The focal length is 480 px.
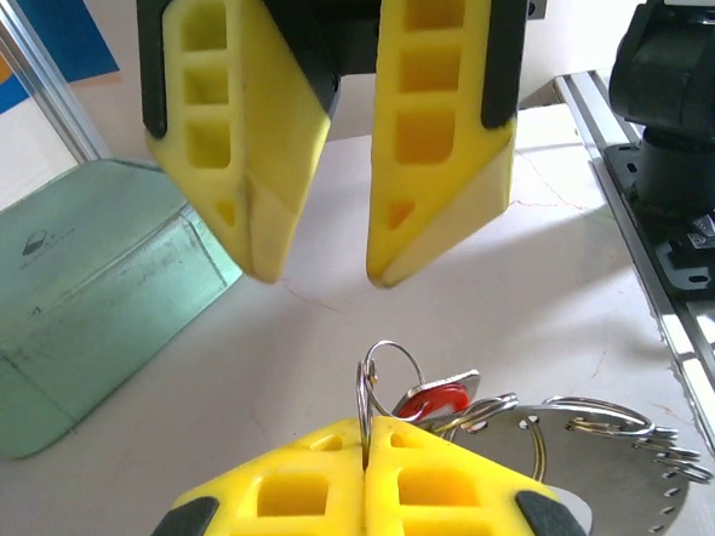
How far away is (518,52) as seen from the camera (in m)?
0.080

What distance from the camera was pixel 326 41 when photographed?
0.451 ft

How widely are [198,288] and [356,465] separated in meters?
0.359

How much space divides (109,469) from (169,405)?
2.11 inches

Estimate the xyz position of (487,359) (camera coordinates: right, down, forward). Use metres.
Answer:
(0.085, 0.059, 0.309)

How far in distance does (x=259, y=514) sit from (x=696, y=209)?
381 mm

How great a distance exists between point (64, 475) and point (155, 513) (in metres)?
0.086

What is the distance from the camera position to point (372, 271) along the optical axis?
9.3cm

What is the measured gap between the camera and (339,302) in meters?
0.385

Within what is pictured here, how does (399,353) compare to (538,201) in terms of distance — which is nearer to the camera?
(399,353)

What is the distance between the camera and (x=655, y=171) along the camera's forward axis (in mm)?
342

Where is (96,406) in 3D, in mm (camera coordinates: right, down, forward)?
(-199, 106, 362)

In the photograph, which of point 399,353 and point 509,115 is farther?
point 399,353

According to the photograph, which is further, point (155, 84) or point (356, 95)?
point (356, 95)

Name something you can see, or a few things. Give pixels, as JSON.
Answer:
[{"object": "red-tagged key", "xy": [436, 399]}]

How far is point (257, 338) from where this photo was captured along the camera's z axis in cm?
37.6

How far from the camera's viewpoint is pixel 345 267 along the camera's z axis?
41.8 cm

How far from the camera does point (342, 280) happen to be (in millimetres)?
406
